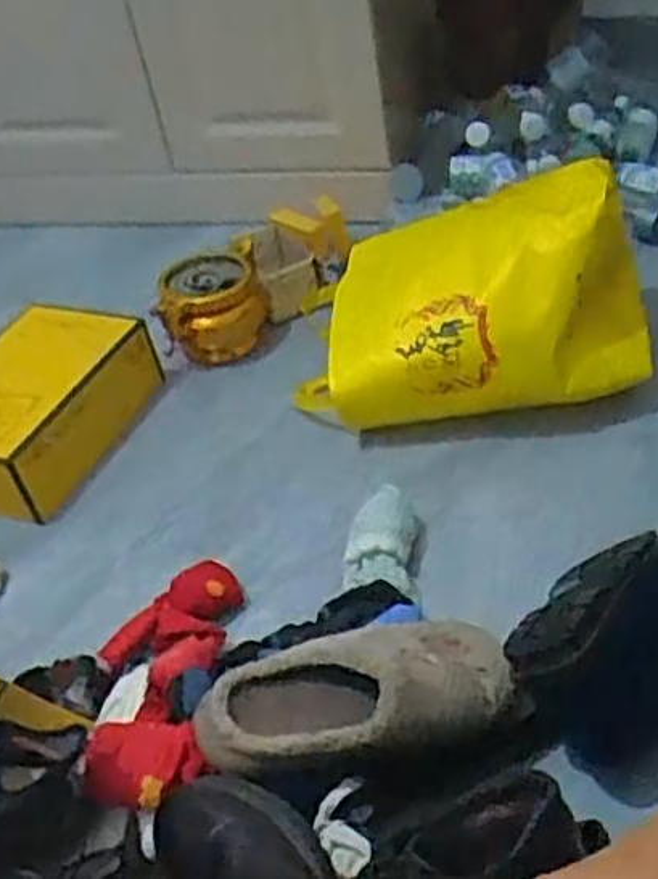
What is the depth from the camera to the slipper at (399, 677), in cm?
82.0
